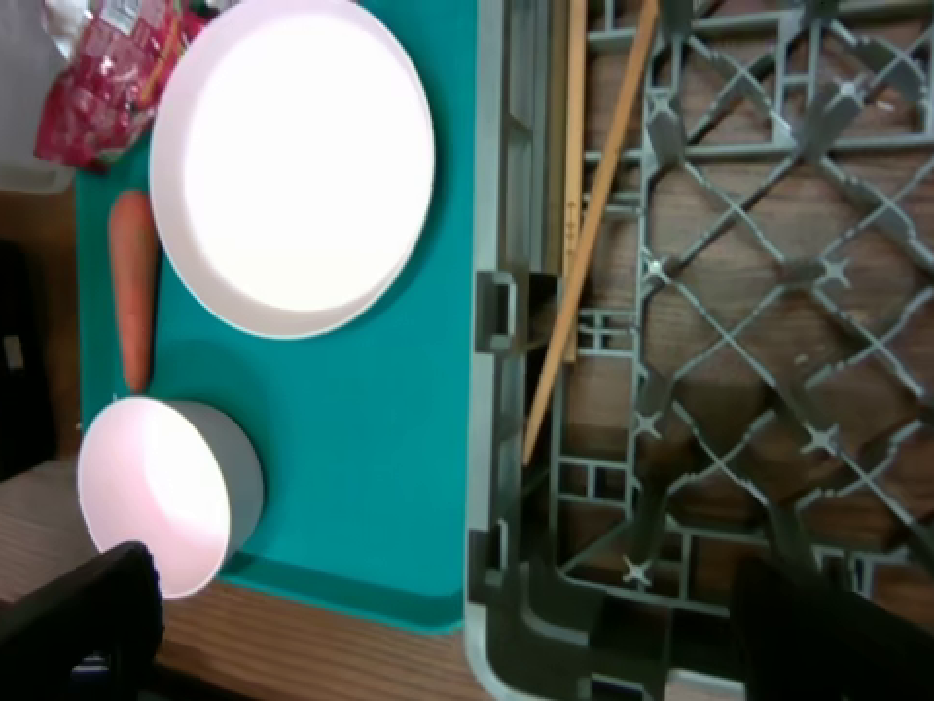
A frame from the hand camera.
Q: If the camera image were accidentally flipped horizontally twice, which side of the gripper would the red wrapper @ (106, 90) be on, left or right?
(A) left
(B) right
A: (A) left
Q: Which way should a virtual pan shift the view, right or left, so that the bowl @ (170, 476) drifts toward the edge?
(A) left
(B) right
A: (B) right
